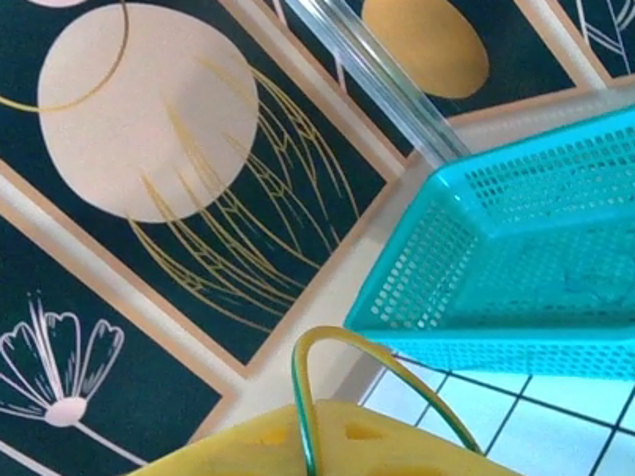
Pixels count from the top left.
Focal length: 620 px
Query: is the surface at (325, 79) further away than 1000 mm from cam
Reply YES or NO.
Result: NO.
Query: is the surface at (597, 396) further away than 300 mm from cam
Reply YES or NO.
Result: YES.
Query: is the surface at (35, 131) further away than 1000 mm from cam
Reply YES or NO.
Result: NO.
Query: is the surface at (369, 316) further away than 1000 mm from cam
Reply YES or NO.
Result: NO.
